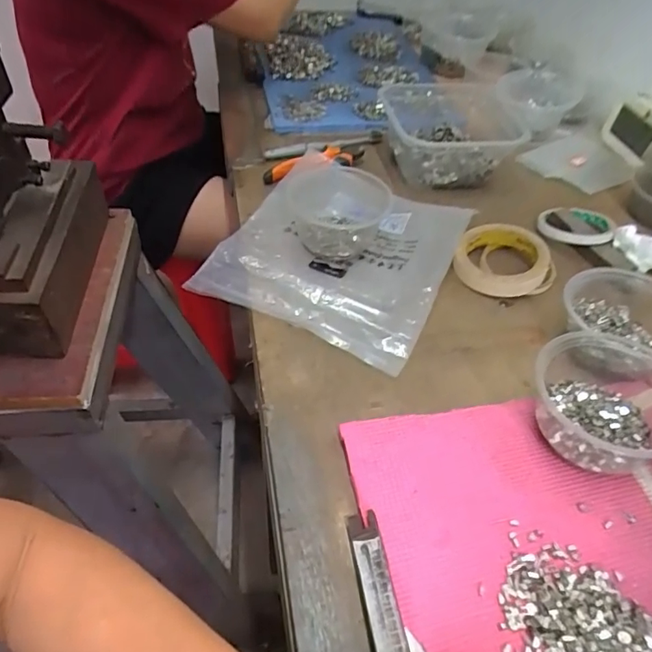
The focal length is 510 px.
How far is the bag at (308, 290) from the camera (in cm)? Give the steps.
Opposite edges: (220, 244), (422, 331)
Actual span ~ 24.2 cm
Apparent span = sqrt((422 - 220)**2 + (331 - 244)**2) = 220 px
Distance from the camera = focal length * actual span / apparent span = 510 * 24.2 / 220 = 56.1 cm
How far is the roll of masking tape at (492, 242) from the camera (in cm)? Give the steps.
Opposite edges: (452, 260), (551, 260)
Actual span ~ 11.0 cm
Apparent span = 551 - 452 = 99 px
Distance from the camera = focal length * actual span / apparent span = 510 * 11.0 / 99 = 56.7 cm
